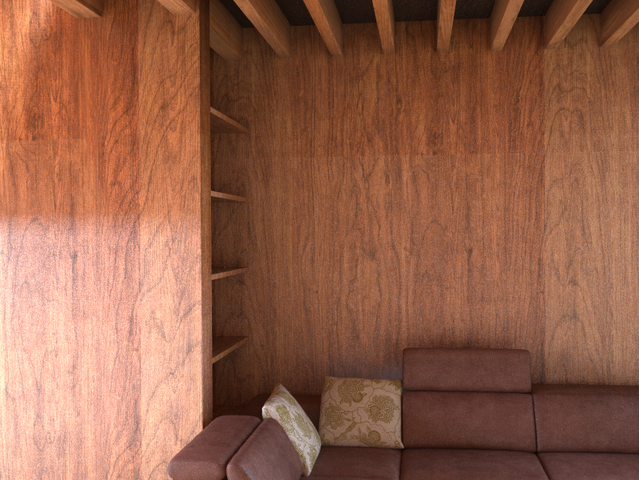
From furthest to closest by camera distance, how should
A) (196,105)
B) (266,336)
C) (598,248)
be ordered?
1. (266,336)
2. (598,248)
3. (196,105)

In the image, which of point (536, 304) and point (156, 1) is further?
point (536, 304)

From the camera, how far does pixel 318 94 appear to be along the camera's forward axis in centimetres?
386

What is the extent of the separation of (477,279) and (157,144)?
1773mm

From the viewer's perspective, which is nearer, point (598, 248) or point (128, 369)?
point (128, 369)

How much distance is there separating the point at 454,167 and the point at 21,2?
221 centimetres

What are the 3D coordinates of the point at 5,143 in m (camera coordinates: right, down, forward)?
(-1.40, -0.43, 3.21)

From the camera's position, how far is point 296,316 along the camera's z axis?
12.8 feet

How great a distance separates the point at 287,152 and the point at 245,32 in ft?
2.28

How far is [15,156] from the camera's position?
320cm

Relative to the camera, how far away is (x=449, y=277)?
377 centimetres

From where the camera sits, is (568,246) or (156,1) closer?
(156,1)

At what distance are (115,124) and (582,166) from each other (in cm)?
231

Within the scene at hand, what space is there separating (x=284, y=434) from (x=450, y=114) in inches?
72.9

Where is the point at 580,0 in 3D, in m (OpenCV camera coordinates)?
(1.07, -0.98, 2.90)

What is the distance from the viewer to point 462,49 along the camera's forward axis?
12.3 ft

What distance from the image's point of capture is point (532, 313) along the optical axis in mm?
3713

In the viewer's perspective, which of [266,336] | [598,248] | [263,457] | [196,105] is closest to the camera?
[263,457]

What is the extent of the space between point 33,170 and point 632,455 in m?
3.00

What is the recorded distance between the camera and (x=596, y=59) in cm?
365

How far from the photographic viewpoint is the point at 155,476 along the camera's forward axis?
10.3 feet

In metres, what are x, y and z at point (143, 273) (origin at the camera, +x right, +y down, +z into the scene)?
(-0.77, 0.14, 3.13)

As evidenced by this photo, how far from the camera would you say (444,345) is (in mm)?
3779
